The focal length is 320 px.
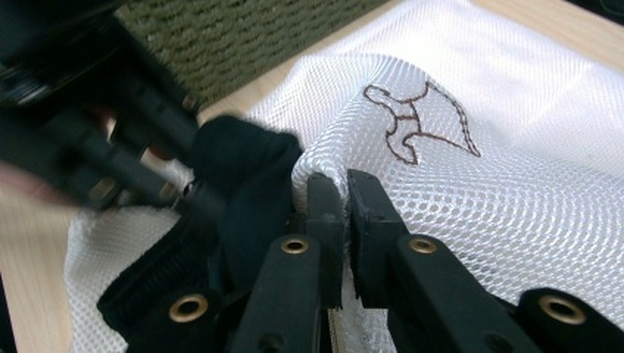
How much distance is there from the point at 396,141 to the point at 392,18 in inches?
10.40

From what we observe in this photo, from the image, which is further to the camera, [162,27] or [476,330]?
[162,27]

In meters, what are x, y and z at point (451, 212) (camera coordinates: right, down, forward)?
(0.059, 0.015, 0.135)

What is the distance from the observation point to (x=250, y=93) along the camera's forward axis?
0.32m

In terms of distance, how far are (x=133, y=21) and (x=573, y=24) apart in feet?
1.42

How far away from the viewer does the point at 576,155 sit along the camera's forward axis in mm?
260

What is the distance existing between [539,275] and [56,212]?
333 millimetres

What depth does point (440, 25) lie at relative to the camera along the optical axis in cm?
35.8

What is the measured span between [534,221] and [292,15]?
26.4cm

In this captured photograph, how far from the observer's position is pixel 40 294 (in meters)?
0.23

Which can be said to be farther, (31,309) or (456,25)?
(456,25)

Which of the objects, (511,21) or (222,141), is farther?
(511,21)

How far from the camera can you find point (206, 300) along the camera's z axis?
0.201 ft

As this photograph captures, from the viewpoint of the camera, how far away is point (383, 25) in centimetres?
36.6

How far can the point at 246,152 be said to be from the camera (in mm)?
159

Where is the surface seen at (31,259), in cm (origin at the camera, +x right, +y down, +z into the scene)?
(-21.2, 6.3, 24.1)

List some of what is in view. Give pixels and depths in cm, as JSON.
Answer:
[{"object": "white bag", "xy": [471, 199], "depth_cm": 13.8}]

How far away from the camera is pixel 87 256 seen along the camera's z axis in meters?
0.22
